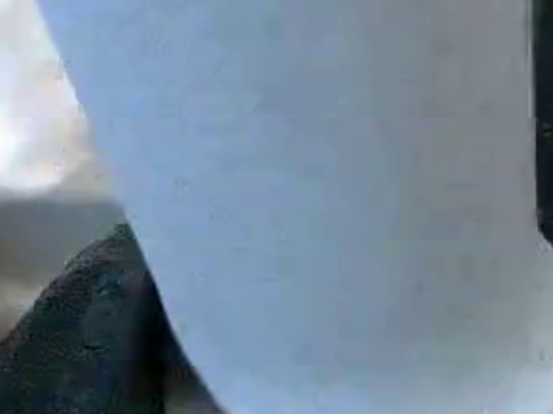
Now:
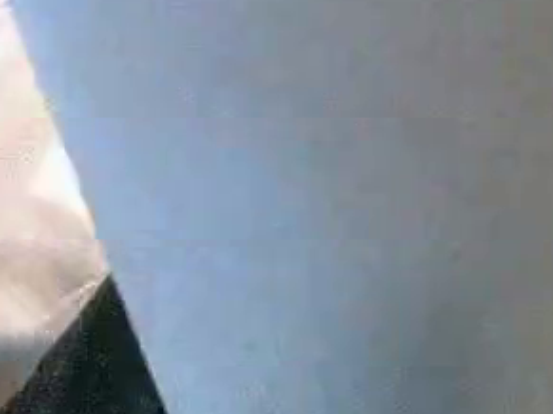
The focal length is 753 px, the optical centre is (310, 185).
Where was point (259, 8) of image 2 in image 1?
out of view
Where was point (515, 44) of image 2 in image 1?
out of view
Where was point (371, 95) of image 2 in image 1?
out of view
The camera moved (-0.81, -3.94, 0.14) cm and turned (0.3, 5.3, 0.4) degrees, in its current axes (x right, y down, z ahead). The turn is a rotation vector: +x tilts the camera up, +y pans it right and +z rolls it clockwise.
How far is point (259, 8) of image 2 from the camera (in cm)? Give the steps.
In image 1: out of view, so can't triangulate
Depth ≈ 4.6 cm
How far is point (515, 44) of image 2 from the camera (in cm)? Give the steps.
In image 1: out of view, so can't triangulate
Depth ≈ 4.8 cm
